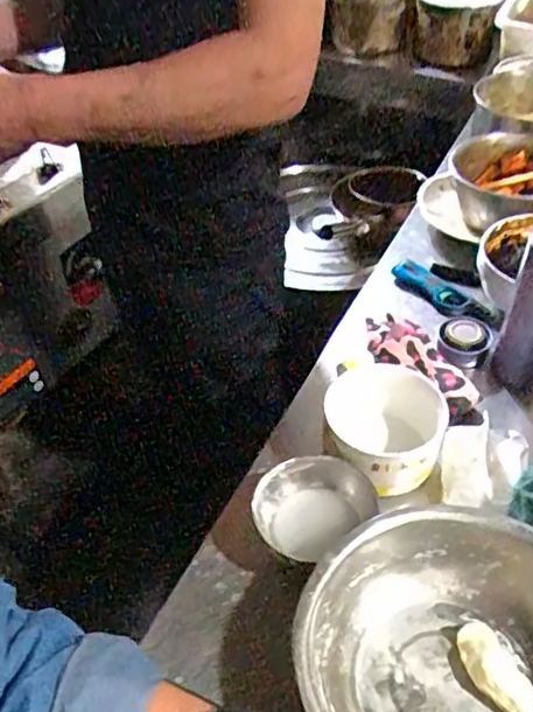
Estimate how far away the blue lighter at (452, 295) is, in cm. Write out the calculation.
Edges: (395, 265), (494, 328)
True size ≈ 17.0 cm
Size in the image = √((494 − 395)² + (328 − 265)²) = 117 px
Focal length ≈ 650 px
Depth = focal length × true size ÷ size in the image = 650 × 17.0 ÷ 117 = 94.4 cm
